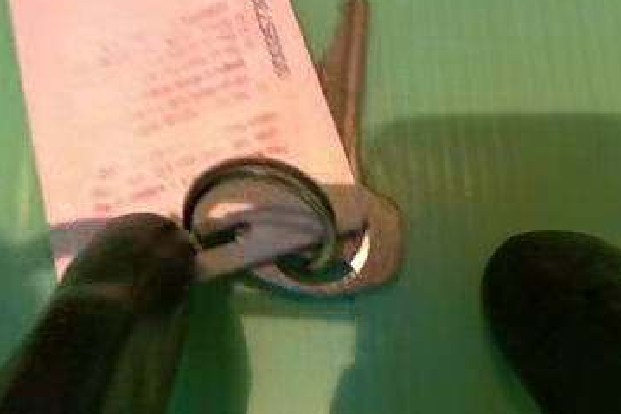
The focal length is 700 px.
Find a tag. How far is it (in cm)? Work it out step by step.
Pixel: (166, 66)
Endpoints: (28, 114), (295, 18)
Span in pixels = sqrt((295 - 28)**2 + (114 - 18)**2) = 284 px
True span ~ 4.9 cm
Distance from the camera = focal length * true span / span in pixels = 700 * 4.9 / 284 = 12.1 cm
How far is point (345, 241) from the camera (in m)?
0.11
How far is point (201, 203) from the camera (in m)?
0.11
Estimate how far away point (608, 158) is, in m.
0.11
